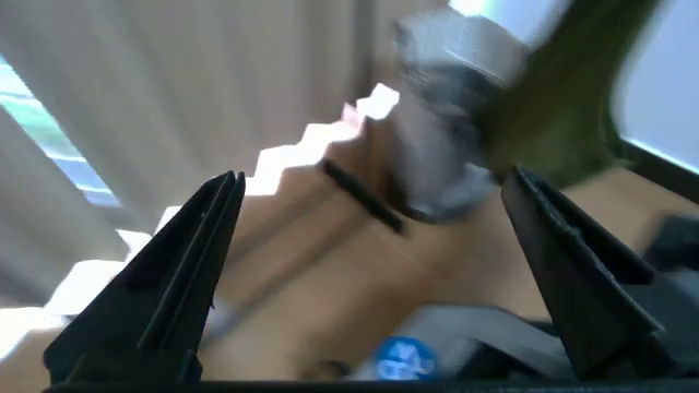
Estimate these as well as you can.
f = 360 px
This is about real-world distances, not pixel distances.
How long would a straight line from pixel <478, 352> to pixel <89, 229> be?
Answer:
89.5 centimeters
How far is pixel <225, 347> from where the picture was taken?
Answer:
85.2 centimeters
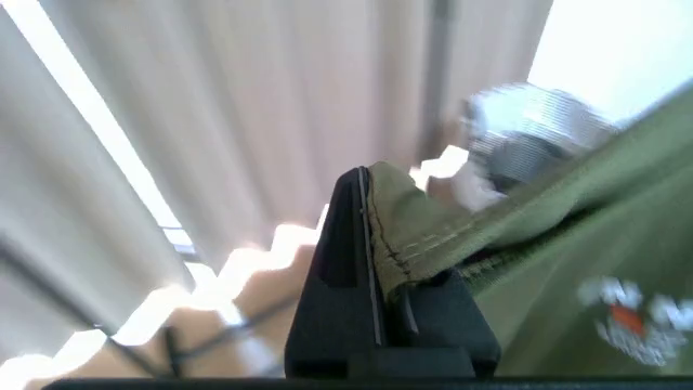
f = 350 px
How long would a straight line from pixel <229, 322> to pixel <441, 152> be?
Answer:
88.0 centimeters
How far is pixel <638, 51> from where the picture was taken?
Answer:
105.3 centimeters
